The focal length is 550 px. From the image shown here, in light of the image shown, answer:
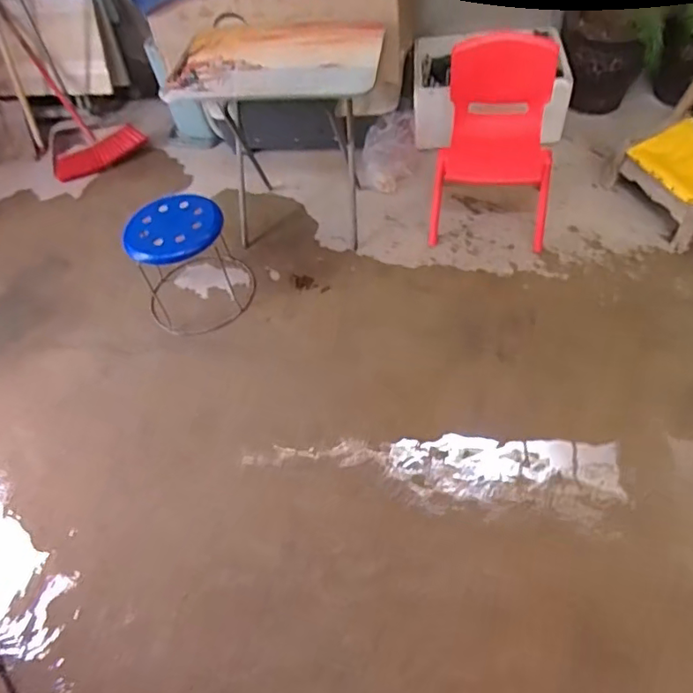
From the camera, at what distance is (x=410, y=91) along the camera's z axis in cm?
203.6

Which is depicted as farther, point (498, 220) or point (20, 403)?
point (498, 220)

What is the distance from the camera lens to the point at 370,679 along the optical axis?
113.5cm

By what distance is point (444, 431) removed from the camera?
143.2 centimetres

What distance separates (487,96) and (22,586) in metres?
1.762

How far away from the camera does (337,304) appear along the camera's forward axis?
169.6 cm

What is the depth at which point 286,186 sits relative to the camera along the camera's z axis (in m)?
2.112

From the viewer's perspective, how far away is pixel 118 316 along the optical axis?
1.911 meters

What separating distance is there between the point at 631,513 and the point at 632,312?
57.4cm

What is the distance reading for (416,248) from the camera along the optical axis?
1789 mm

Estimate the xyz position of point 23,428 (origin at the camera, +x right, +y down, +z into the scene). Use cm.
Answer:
(-86.5, 21.8, 148.0)

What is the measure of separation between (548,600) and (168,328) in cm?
120.7

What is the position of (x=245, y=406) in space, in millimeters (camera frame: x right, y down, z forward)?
(-269, 161, 1473)

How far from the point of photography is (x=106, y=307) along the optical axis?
190.1 centimetres

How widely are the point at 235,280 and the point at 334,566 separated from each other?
911 mm

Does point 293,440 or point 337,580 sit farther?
point 293,440

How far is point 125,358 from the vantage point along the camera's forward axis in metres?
1.556

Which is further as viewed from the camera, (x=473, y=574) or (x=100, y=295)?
(x=100, y=295)

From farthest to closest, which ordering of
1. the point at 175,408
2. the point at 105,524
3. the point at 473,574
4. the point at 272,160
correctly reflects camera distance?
1. the point at 272,160
2. the point at 175,408
3. the point at 105,524
4. the point at 473,574

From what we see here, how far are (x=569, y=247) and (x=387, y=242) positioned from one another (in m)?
0.572

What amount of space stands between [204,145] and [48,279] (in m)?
0.812

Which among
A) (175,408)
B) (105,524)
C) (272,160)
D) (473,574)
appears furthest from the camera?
(272,160)

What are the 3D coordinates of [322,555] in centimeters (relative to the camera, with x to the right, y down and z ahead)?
(-5.3, 45.7, 121.2)
